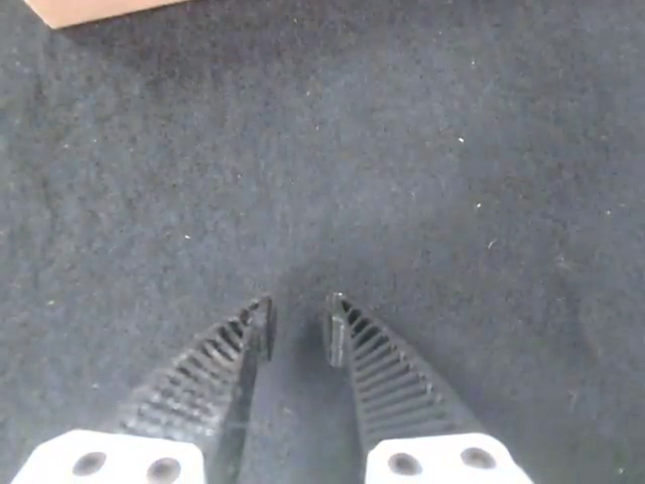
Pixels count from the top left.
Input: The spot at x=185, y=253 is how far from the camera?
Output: About 6.1 in
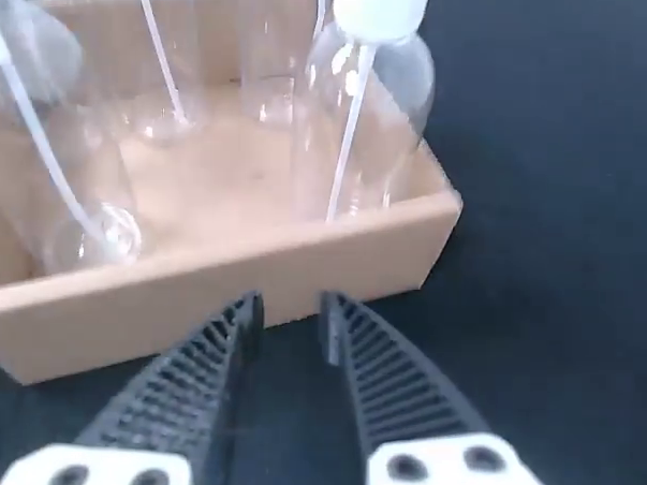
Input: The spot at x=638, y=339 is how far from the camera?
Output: About 7.5 in
